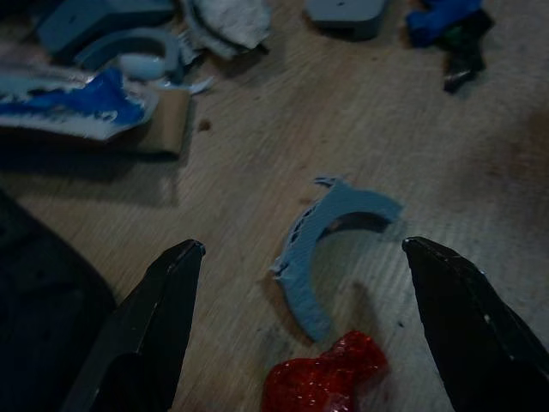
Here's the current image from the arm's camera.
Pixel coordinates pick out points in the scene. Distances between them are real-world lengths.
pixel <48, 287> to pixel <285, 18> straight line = 18.9 cm
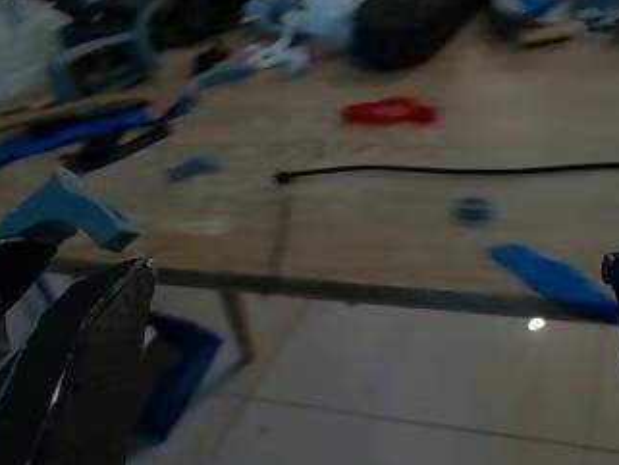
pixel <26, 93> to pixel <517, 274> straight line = 54.9 cm
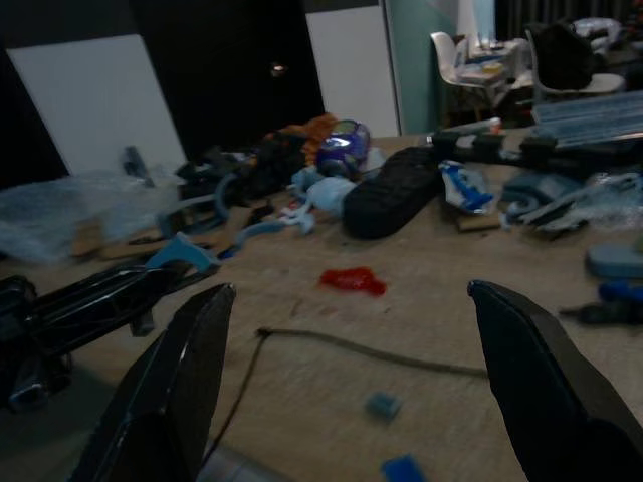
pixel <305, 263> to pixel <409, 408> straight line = 20.9 cm
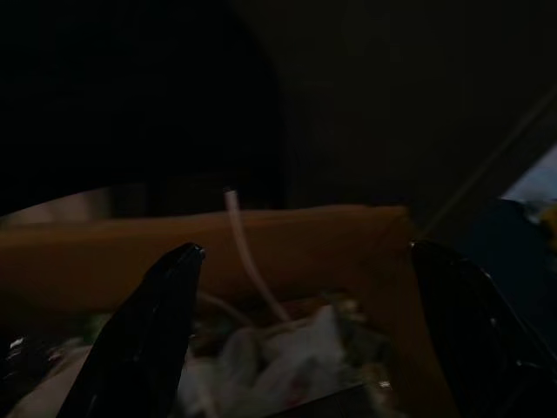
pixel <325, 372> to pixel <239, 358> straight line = 8.5 cm
